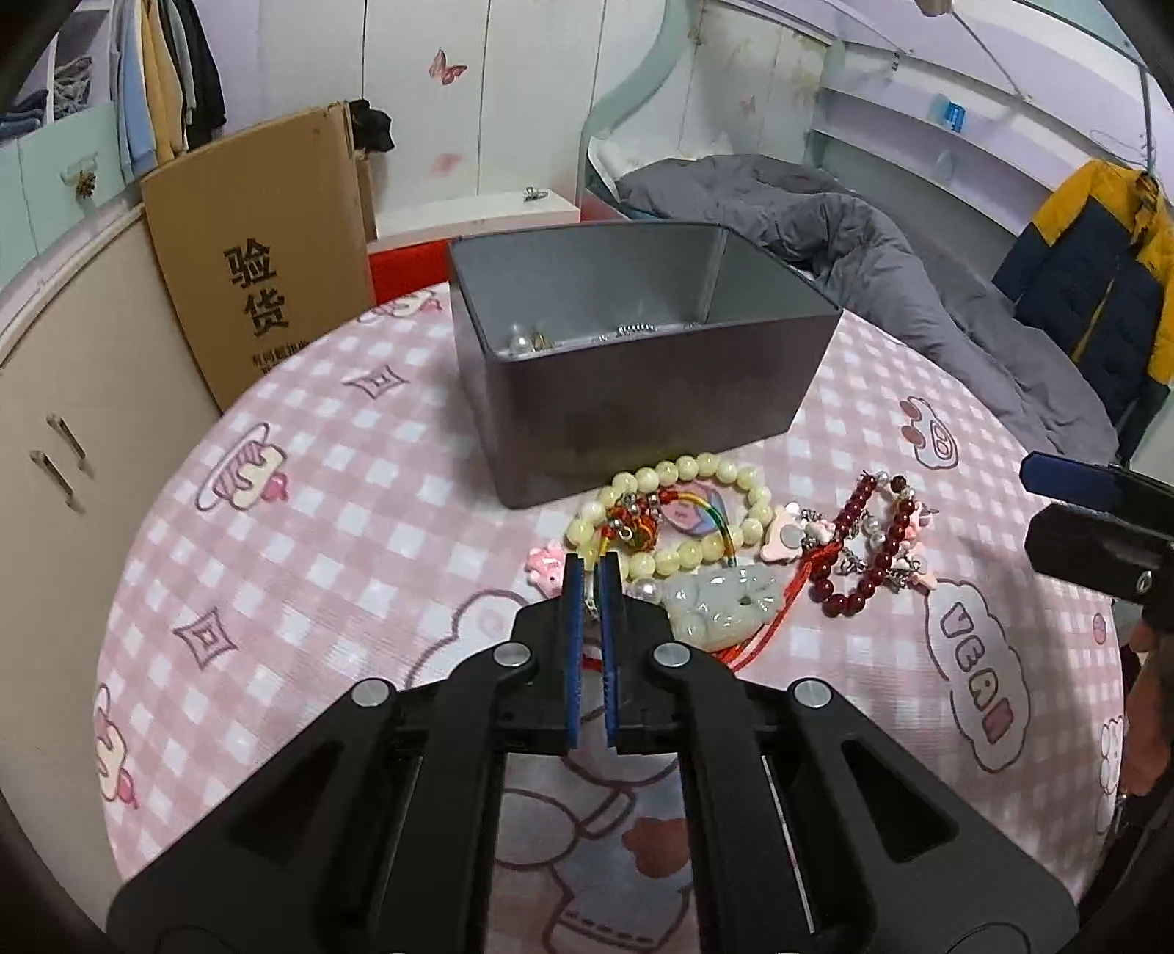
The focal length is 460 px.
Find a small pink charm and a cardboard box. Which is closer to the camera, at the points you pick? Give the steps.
Small pink charm: at (544, 561), depth ≈ 14.9 cm
Cardboard box: at (254, 220), depth ≈ 59.7 cm
Compare the depths: 14.9 < 59.7
Closer to the camera: small pink charm
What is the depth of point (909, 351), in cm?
28.5
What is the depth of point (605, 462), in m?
0.16
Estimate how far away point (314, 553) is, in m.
0.14
